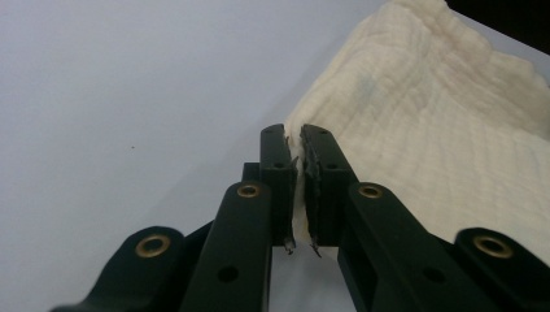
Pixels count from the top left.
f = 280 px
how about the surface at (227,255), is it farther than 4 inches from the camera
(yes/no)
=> No.
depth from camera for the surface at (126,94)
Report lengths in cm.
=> Maybe 14.7 centimetres.
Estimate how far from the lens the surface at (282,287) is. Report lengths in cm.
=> Close to 11.2 centimetres.
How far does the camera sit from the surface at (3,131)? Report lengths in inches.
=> 5.0 inches, roughly.
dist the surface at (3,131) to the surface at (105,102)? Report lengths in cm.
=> roughly 4.3 centimetres
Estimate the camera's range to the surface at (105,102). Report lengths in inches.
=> Close to 5.6 inches.
